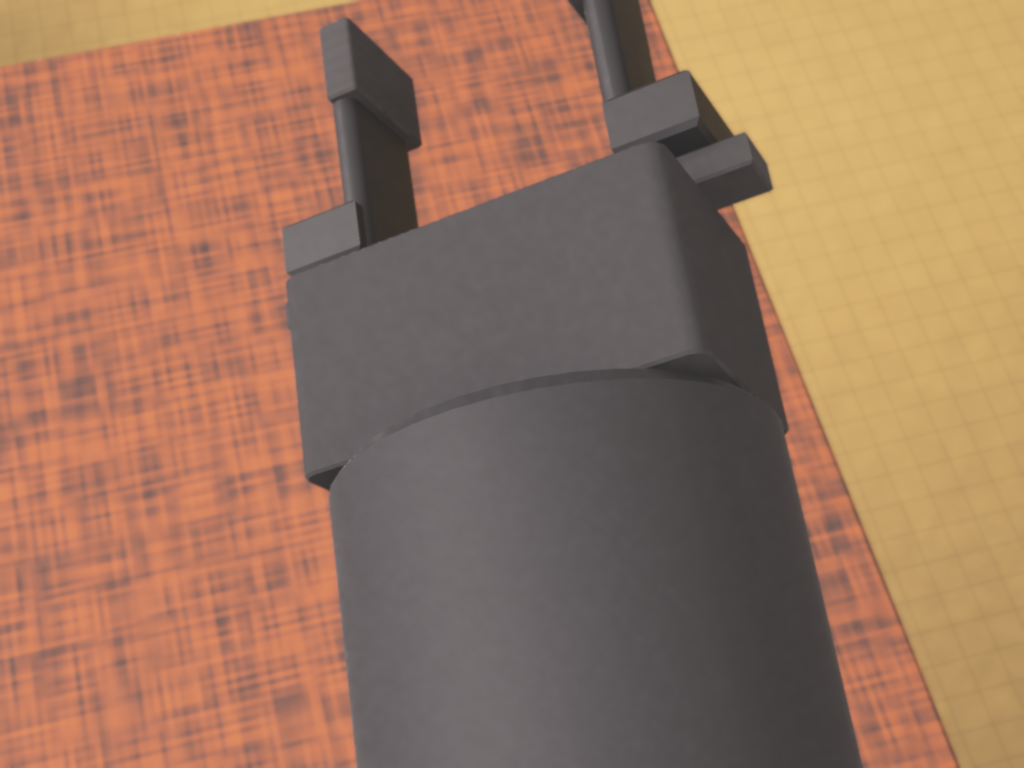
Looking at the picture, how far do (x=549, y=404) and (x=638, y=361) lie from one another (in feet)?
0.054

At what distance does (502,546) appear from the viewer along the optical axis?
0.203m

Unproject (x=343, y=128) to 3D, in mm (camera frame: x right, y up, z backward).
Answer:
(-31, 46, -271)

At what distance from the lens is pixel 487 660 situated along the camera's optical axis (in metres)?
0.198

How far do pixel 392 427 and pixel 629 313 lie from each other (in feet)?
0.127

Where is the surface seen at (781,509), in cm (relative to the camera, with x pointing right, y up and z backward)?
(3.9, -1.8, -21.9)

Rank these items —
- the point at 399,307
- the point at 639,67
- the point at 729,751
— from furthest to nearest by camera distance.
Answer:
the point at 639,67 → the point at 399,307 → the point at 729,751

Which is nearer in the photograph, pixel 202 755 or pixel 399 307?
pixel 399 307

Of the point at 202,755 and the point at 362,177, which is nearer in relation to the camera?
the point at 362,177

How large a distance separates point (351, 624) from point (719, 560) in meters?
0.056

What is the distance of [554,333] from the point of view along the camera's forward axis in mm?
225

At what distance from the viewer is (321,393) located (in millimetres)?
240

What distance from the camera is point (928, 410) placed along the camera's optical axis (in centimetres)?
134.6

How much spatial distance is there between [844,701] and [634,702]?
4.0cm

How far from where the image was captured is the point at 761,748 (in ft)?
0.640

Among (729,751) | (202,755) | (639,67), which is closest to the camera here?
(729,751)

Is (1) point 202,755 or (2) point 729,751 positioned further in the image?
(1) point 202,755

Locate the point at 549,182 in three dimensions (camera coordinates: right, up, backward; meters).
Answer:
(0.006, 0.031, -0.233)

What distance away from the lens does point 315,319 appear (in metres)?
0.245

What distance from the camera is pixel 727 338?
0.228m

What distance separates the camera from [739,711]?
7.70 inches

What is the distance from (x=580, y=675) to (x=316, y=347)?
7.7 centimetres

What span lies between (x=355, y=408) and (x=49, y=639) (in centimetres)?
30.0
